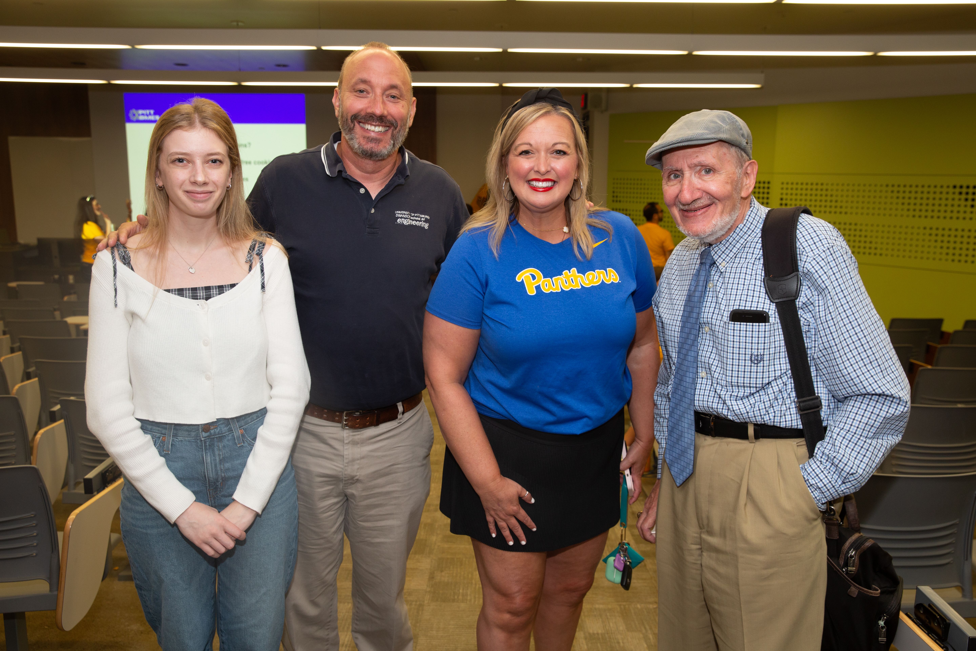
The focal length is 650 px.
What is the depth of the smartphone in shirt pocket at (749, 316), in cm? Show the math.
Edges: (729, 315), (769, 317)
True size ≈ 9.2 cm
Apparent size = √((769 − 729)² + (317 − 315)²) = 40 px
Depth = focal length × true size ÷ apparent size = 650 × 9.2 ÷ 40 = 149.5 cm
